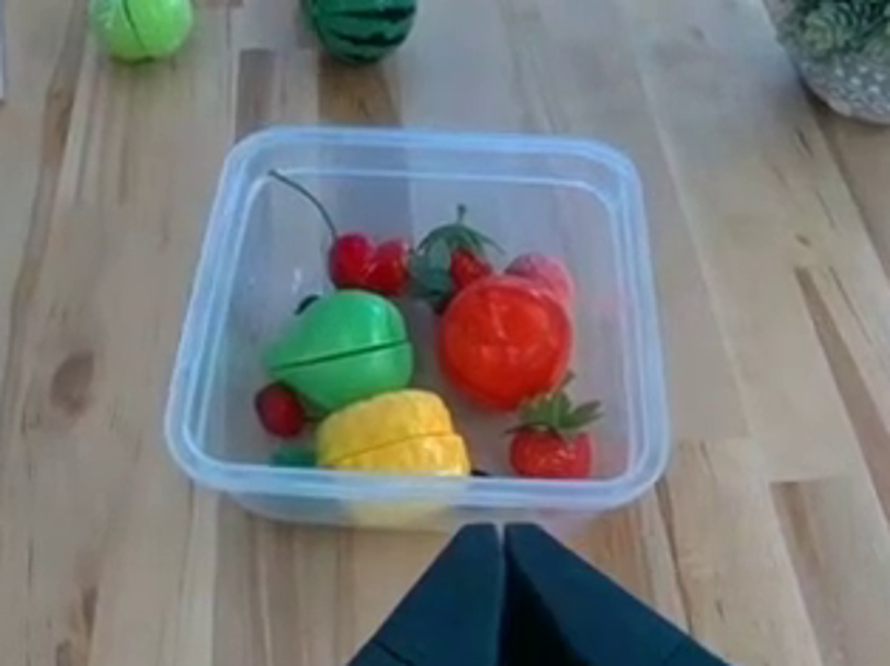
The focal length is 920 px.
How broad is the red tomato near (503, 330)? Tell me briefly.
=> Probably around 2.1 inches.
